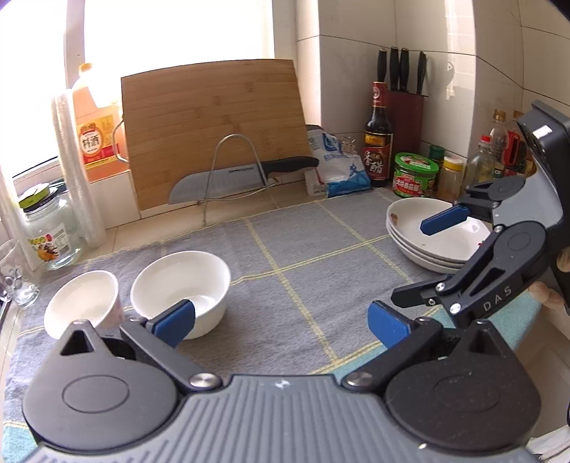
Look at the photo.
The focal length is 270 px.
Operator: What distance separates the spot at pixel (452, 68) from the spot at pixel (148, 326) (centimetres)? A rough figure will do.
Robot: 70 centimetres.
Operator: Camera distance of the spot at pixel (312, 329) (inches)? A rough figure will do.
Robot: 11 inches.
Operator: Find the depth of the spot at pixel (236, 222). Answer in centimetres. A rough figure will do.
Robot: 46 centimetres.
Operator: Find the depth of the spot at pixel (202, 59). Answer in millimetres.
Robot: 494 millimetres.
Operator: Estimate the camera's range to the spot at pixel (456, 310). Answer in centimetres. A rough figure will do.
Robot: 12 centimetres.
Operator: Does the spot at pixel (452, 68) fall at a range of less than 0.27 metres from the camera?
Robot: No.
